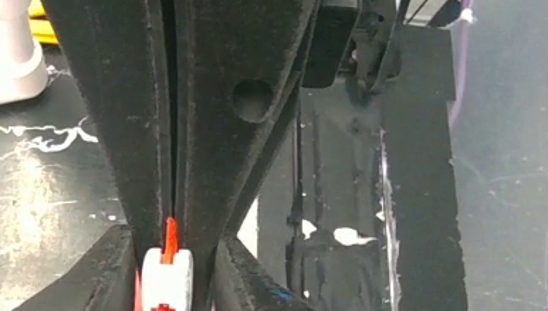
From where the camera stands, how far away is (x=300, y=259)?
1.452 feet

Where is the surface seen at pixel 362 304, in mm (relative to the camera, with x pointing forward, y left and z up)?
(440, -60, -104)

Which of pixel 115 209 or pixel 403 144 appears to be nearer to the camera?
pixel 115 209

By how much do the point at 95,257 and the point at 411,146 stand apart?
39.8 cm

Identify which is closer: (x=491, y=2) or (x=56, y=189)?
(x=56, y=189)

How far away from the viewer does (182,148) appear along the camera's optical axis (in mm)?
123

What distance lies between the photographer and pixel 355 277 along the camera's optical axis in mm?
446

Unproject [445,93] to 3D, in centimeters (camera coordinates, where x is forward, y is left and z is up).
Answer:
(51.2, -13.3, 4.9)

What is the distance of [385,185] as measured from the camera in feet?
1.55

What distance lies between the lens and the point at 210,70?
0.356ft

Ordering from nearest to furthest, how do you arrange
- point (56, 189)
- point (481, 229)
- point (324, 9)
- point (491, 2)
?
point (324, 9) → point (56, 189) → point (481, 229) → point (491, 2)

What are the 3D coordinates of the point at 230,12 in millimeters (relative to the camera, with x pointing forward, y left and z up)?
(99, 7, 23)

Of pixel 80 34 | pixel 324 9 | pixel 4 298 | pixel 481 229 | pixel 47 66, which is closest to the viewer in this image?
pixel 80 34

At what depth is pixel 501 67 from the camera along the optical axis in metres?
0.53

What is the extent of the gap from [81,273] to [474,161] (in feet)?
1.42

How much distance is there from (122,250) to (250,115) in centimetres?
3.8

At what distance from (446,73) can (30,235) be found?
1.135 ft

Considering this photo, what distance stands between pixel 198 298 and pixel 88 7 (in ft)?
0.24

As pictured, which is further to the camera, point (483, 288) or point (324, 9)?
point (483, 288)

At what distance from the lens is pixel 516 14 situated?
557mm

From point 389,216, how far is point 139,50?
37.9cm

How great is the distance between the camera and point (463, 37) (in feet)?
1.76

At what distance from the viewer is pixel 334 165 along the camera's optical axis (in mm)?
471
